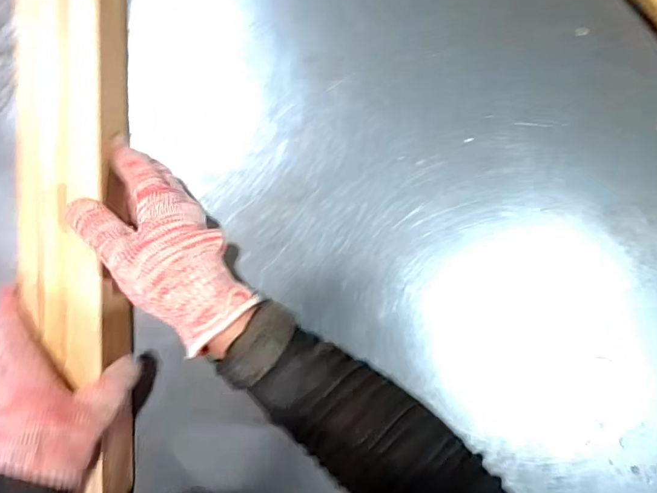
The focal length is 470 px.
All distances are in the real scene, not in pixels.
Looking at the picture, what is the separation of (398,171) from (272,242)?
0.443 feet

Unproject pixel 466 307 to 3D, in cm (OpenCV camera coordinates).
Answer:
(13.2, 5.6, 48.1)

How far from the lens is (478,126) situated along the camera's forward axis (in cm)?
45.2

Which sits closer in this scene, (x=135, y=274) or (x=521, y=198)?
(x=135, y=274)

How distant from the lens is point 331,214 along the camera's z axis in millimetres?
434

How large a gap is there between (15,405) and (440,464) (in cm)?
26.8

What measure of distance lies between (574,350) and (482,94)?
0.28 meters

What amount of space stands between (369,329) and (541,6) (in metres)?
0.34

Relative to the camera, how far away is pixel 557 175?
0.48m

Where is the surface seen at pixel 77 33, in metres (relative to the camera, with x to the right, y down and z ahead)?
(-0.176, -0.149, 0.298)

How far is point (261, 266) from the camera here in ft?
1.38

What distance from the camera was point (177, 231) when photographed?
11.69 inches

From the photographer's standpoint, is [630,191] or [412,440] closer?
[412,440]

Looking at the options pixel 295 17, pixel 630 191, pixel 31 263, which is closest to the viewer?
pixel 31 263

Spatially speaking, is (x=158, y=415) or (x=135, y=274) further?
(x=158, y=415)

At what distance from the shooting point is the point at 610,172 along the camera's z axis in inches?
19.33

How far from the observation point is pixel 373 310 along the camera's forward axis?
45.1cm

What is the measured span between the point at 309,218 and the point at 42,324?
230 mm

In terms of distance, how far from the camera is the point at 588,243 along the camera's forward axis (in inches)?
19.67

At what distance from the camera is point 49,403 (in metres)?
0.31

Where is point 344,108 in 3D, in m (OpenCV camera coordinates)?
(0.014, -0.127, 0.420)

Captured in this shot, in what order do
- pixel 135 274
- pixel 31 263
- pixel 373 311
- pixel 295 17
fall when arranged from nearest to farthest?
pixel 135 274 → pixel 31 263 → pixel 295 17 → pixel 373 311

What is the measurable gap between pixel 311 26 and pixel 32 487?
404 millimetres
